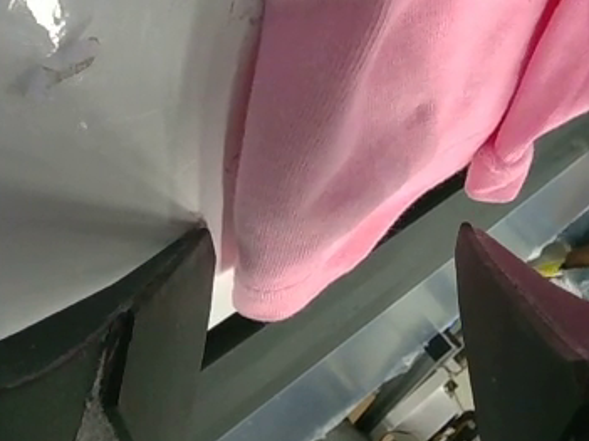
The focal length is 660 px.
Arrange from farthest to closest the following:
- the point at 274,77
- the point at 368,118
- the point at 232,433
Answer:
the point at 232,433, the point at 368,118, the point at 274,77

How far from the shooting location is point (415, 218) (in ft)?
0.916

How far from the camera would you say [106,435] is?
8.6 centimetres

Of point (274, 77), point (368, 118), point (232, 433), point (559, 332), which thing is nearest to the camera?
point (559, 332)

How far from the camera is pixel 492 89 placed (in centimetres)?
16.3

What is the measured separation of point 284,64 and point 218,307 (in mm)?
112

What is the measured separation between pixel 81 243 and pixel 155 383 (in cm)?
3.1

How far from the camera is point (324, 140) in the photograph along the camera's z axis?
0.373 feet

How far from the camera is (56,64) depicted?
0.277 ft

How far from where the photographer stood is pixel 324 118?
110 mm

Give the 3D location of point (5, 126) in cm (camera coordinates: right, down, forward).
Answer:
(-3.8, -1.2, 8.7)

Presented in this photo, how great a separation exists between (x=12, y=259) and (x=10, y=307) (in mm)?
16

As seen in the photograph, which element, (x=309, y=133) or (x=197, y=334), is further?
(x=197, y=334)

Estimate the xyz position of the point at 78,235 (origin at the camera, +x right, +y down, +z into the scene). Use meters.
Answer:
(-0.038, 0.002, 0.120)

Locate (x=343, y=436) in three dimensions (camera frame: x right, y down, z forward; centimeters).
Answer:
(7.8, 33.9, 106.5)

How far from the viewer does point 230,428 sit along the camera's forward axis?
340 millimetres

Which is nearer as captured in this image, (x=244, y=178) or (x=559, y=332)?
(x=559, y=332)

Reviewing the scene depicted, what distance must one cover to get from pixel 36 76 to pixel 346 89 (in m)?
0.047

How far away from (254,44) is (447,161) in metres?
0.083

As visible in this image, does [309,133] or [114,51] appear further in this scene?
[309,133]

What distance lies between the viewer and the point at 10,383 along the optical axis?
6.7cm

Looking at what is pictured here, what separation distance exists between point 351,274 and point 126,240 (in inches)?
6.05

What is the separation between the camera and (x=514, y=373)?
0.326ft
